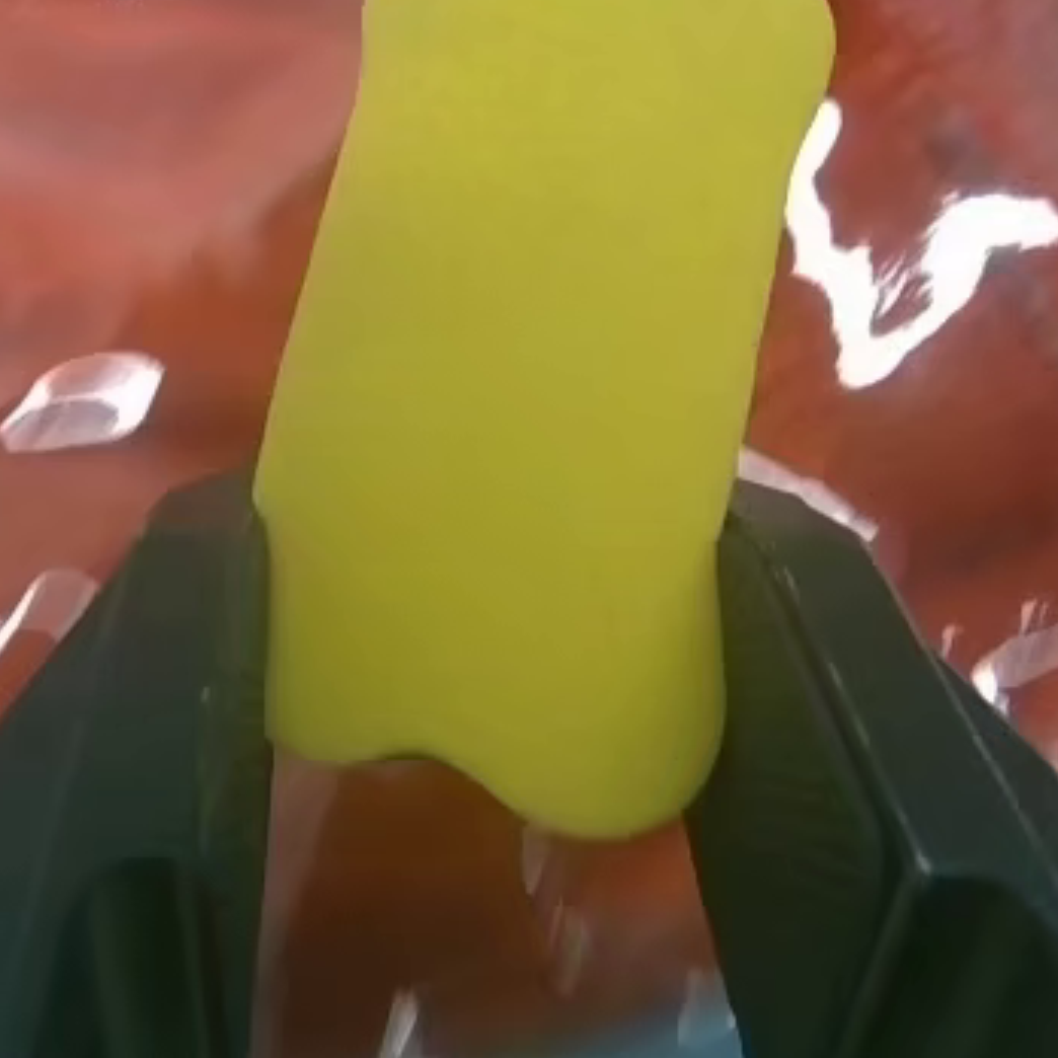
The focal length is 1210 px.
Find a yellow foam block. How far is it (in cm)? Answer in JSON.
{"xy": [548, 357], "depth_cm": 8.7}
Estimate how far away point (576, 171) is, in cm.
9.2
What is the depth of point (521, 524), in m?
0.084
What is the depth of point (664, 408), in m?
0.086
